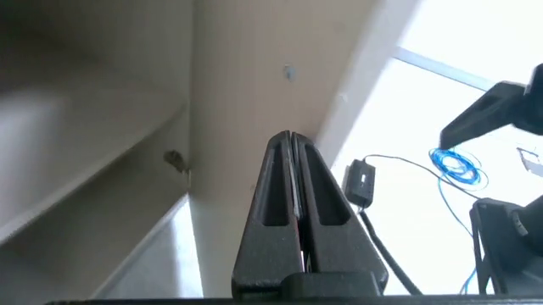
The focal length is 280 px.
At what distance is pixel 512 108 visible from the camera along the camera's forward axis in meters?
0.192

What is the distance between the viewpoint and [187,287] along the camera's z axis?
0.655 meters

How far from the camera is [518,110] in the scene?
19.2cm

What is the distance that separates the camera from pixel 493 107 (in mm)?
196

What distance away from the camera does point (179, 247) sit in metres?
0.697

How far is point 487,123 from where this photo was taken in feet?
0.636

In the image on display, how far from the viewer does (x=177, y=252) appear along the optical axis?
0.695 m

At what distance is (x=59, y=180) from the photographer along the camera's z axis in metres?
0.322

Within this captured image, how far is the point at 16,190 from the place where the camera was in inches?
11.61
